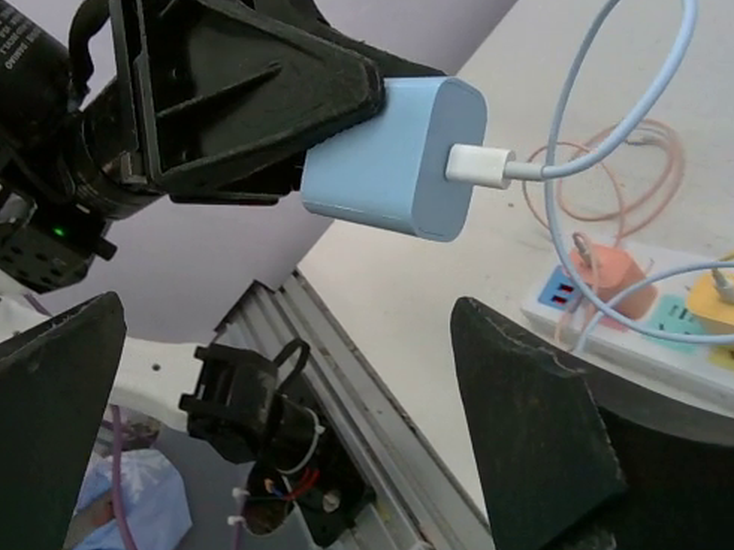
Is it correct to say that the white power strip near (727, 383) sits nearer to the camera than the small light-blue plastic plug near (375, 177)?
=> no
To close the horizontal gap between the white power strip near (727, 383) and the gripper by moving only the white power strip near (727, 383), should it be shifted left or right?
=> left
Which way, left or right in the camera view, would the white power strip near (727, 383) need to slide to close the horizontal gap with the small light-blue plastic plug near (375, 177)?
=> left
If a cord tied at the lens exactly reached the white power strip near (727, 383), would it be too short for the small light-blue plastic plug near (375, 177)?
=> no
